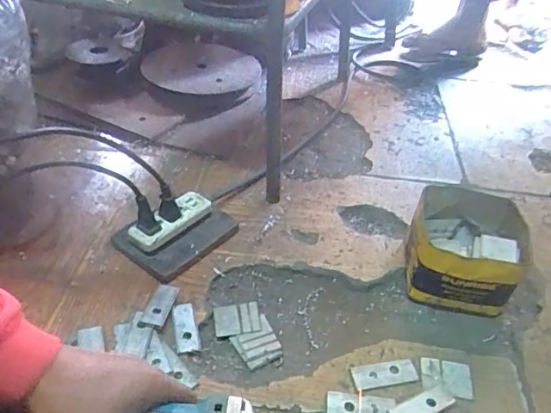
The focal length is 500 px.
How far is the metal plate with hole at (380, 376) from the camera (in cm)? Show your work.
Opposite edges: (352, 379), (415, 369)
True span ≈ 6.5 cm
Span in the image = √((415 - 352)² + (379 - 369)²) = 64 px
Distance from the camera = focal length × true span / span in the image = 500 × 6.5 / 64 = 50.8 cm
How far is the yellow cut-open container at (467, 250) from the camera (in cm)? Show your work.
Opposite edges: (467, 188), (467, 312)
True span ≈ 15.0 cm
Span in the image = 312 - 188 = 124 px
Distance from the camera = focal length × true span / span in the image = 500 × 15.0 / 124 = 60.5 cm
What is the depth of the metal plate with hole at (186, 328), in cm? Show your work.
Opposite edges: (182, 303), (190, 353)
True span ≈ 5.4 cm
Span in the image = √((190 - 182)² + (353 - 303)²) = 51 px
Distance from the camera = focal length × true span / span in the image = 500 × 5.4 / 51 = 52.9 cm
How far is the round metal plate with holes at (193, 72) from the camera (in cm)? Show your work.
Opposite edges: (140, 63), (261, 72)
True span ≈ 22.8 cm
Span in the image = √((261 - 140)² + (72 - 63)²) = 121 px
Distance from the camera = focal length × true span / span in the image = 500 × 22.8 / 121 = 94.2 cm
